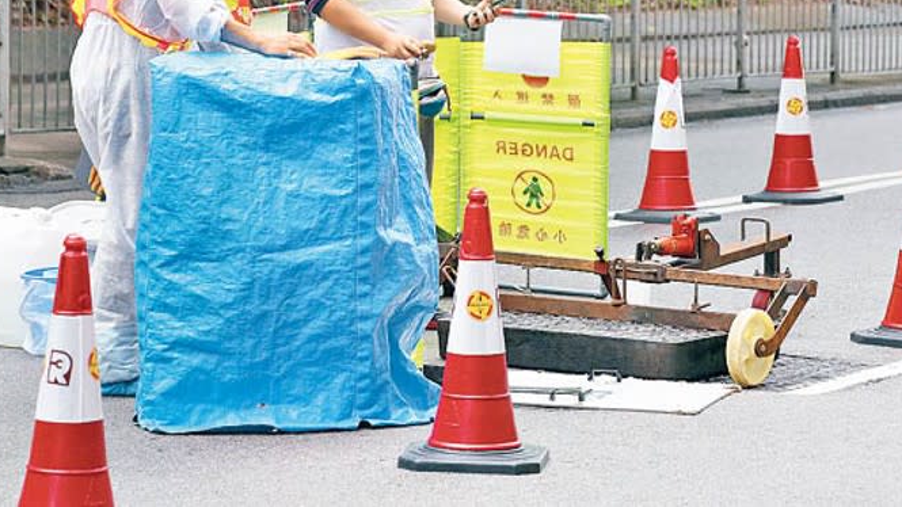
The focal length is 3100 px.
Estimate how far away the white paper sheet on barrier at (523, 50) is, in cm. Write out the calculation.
Edge pixels: (483, 46), (561, 46)
Actual size ≈ 33.2 cm
Apparent size = 561 − 483 = 78 px
Distance from the camera = focal length × actual size ÷ apparent size = 3100 × 33.2 ÷ 78 = 1319.5 cm
